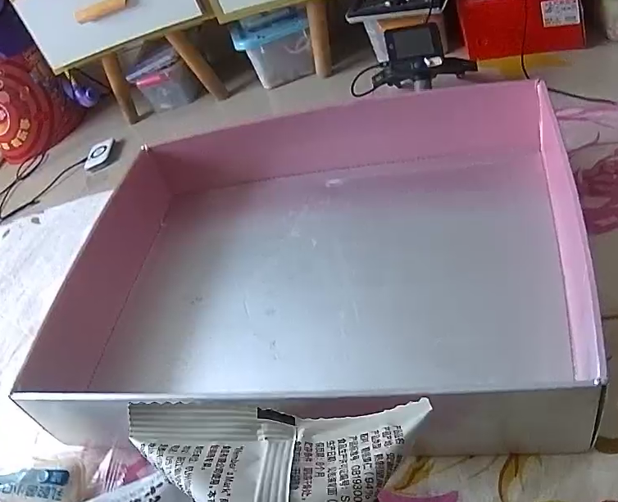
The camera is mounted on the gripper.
1. Tell me the distance from the viewpoint to the white pack @ (287, 470). [cm]
11.3 cm
2. what is distance between point (570, 386) and the white pack @ (287, 470)
[cm]
10.6 cm
3. I'm wondering how far point (356, 203) is from point (54, 105). [cm]
124.4 cm
4. Is point (468, 488) less than 30 cm out from the lens?
yes
